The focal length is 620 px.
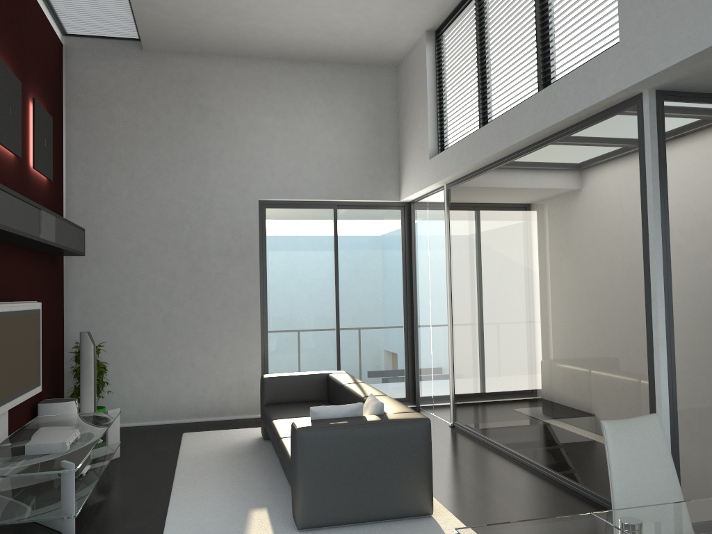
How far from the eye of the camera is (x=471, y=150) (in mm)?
5903

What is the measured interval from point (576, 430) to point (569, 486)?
0.46 metres

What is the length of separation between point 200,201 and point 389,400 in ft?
13.1

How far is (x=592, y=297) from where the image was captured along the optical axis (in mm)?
4336

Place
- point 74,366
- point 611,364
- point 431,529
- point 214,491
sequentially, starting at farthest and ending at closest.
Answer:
point 74,366 → point 214,491 → point 611,364 → point 431,529

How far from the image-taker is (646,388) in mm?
3806

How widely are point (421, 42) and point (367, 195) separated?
199 centimetres

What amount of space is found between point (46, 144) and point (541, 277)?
4994 mm

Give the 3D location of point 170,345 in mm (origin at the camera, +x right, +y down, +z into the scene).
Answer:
(-2220, 945, 7386)

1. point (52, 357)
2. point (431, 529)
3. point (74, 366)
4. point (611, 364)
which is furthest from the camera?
point (74, 366)

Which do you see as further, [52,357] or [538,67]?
[52,357]

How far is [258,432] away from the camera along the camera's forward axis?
6697mm

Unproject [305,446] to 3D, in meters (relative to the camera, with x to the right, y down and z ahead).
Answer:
(-0.32, 1.13, 3.89)

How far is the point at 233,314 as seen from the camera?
7.57 m

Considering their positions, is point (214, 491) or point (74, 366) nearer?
point (214, 491)

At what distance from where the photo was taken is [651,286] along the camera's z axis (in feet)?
12.3

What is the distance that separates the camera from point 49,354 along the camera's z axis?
6.47 metres

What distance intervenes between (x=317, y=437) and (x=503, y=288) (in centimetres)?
252

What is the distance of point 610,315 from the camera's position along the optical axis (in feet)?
13.6

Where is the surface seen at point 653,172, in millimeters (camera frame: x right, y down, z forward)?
(1803, -574, 3732)

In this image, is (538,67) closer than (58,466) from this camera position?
No

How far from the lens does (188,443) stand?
630 centimetres

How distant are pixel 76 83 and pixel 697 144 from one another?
259 inches
